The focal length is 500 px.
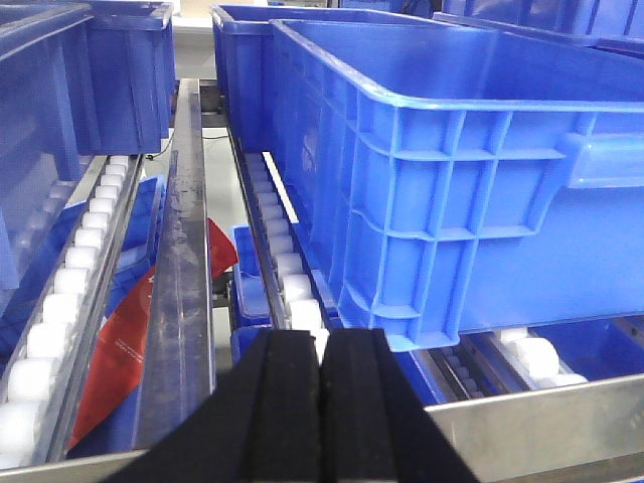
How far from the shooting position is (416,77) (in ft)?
2.212

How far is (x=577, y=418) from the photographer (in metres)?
0.293

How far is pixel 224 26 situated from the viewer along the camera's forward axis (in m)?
0.605

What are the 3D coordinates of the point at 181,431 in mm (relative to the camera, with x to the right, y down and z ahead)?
(-19, 32, 76)

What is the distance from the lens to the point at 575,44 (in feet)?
2.069

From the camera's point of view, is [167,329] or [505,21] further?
[505,21]

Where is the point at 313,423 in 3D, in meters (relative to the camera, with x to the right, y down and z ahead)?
(0.001, 0.033, 0.082)

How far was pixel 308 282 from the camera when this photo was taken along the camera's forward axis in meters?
0.398

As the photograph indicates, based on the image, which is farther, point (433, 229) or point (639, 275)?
point (639, 275)

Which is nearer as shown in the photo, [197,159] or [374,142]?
[374,142]

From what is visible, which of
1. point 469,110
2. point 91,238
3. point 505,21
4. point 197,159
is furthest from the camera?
point 505,21

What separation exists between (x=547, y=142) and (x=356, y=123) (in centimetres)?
10.5

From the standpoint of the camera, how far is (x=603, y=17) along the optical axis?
25.14 inches

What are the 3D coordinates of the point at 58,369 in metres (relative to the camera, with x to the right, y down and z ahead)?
(-0.151, 0.091, 0.301)

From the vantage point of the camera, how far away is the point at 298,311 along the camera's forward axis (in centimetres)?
36.0

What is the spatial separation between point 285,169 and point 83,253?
0.225 metres

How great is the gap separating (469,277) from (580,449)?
0.400ft

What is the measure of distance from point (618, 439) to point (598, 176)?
16.1 centimetres

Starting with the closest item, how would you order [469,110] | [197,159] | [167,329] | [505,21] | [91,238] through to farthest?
[469,110] < [167,329] < [91,238] < [197,159] < [505,21]

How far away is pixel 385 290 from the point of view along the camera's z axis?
0.989 ft

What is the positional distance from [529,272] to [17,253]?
0.359m

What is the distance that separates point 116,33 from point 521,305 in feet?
1.665

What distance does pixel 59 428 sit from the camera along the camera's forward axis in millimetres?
271
